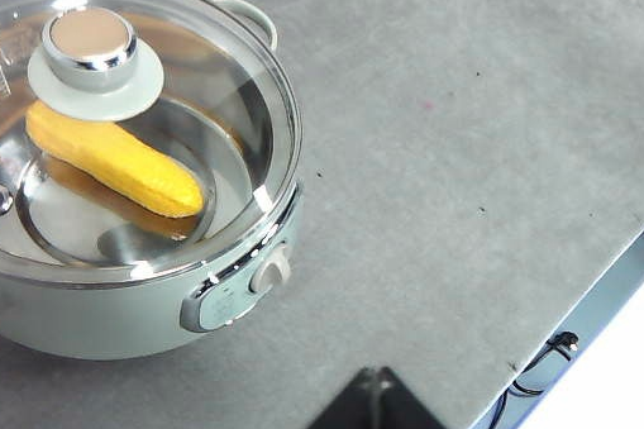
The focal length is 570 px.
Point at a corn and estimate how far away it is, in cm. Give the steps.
Location: (115, 160)
Edge pixels: (101, 183), (129, 133)
Size in the image = sqrt((129 - 101)^2 + (183 - 133)^2) = 57 px
Physical size ≈ 4.1 cm
Distance = focal length * physical size / size in the image = 570 * 4.1 / 57 = 41.0 cm
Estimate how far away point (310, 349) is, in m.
0.464
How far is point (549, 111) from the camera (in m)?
0.665
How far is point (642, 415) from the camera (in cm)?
51.6
